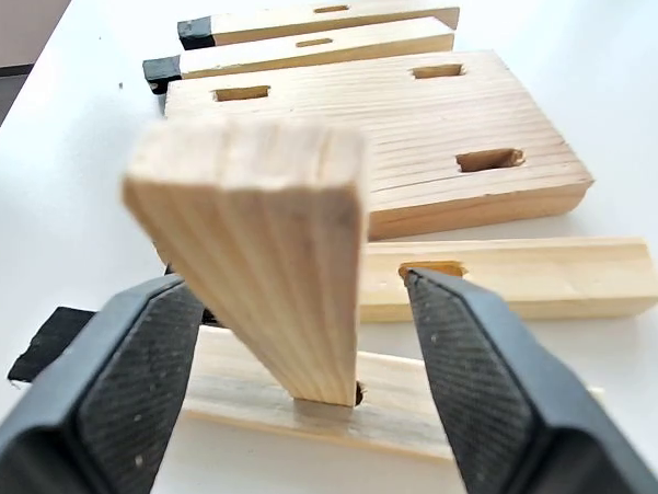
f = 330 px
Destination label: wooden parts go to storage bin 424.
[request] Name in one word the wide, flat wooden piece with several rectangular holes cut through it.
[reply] Board
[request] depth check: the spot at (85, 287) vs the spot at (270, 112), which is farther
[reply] spot at (270, 112)
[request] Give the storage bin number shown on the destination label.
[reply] The storage bin number is 424.
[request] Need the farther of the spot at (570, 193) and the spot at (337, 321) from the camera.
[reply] spot at (570, 193)
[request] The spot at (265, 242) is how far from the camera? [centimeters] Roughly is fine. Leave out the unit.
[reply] 5
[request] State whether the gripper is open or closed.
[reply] The gripper is open.
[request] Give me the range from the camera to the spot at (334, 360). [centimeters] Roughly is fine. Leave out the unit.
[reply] 8
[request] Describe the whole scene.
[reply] Several pale wooden pieces with cut slots lie on a white surface, including a wide board and some narrow bars, a few with black ends. A wooden block stands upright in the foreground between two dark gripper fingers.
